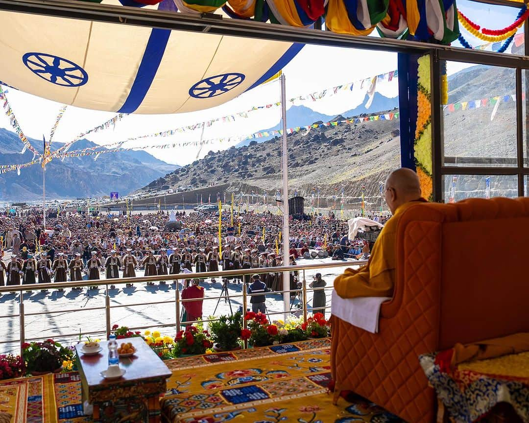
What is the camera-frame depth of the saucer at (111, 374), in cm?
202.5
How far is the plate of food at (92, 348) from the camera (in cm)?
239.8
